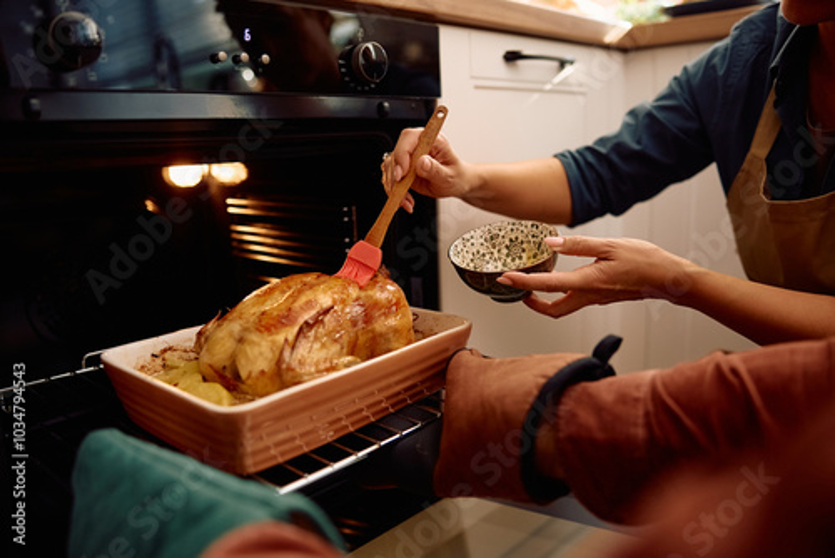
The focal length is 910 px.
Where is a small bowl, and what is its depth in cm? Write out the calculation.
Pixel: (501, 256)
Opposite edges: (456, 269), (558, 233)
Span in the image = √((558 - 456)² + (269 - 233)²) = 108 px
True span ≈ 14.4 cm
Depth = focal length × true span / span in the image = 910 × 14.4 / 108 = 121.3 cm
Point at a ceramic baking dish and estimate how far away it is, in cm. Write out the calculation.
Pixel: (283, 408)
Opposite edges: (132, 418), (443, 375)
Span in the image = √((443 - 132)² + (418 - 375)²) = 314 px
True span ≈ 29.7 cm
Depth = focal length × true span / span in the image = 910 × 29.7 / 314 = 86.1 cm
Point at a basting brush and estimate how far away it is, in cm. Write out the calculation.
Pixel: (373, 241)
Opposite edges: (353, 279), (443, 106)
Span in the image = √((443 - 353)² + (279 - 106)²) = 195 px
True span ≈ 22.1 cm
Depth = focal length × true span / span in the image = 910 × 22.1 / 195 = 103.1 cm
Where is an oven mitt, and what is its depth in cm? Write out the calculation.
Pixel: (505, 420)
Opposite edges: (445, 495), (608, 336)
Span in the image = √((608 - 445)² + (495 - 336)²) = 228 px
True span ≈ 20.9 cm
Depth = focal length × true span / span in the image = 910 × 20.9 / 228 = 83.4 cm
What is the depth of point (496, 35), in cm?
134.3
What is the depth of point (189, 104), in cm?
91.1
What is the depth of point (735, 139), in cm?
131.6
